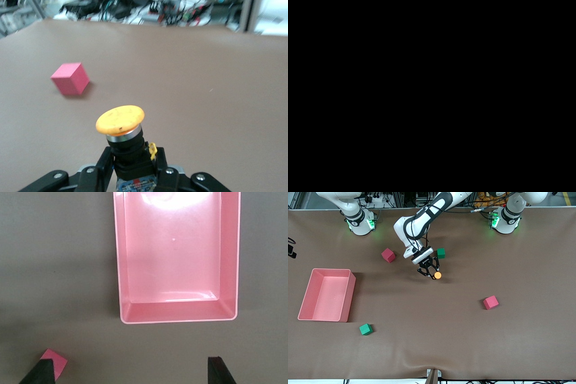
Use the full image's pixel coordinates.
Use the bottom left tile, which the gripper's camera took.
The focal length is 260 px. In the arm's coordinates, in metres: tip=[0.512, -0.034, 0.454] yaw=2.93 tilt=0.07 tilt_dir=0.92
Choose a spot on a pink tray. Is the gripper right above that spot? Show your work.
Pink tray: at (119, 238)
Spot straight below the gripper: (147, 256)
Error right in the picture ≈ -0.057 m
Error up in the picture ≈ 0.048 m
Picture right, in the arm's axes = (cos(yaw), sin(yaw)) = (cos(2.93), sin(2.93)) = (-0.978, 0.210)
Picture up, in the arm's axes = (-sin(yaw), cos(yaw)) = (-0.210, -0.978)
Move = error right × picture right + error up × picture up = -0.057 × (-0.978, 0.210) + 0.048 × (-0.210, -0.978) = (0.046, -0.059) m
New position = tip + move = (0.512, -0.034) + (0.046, -0.059) = (0.558, -0.093) m
Distance to move = √(0.046² + (-0.059)²) = 0.075 m
Lined up (within 0.02 m)? 0.075 ≥ 0.02, so no
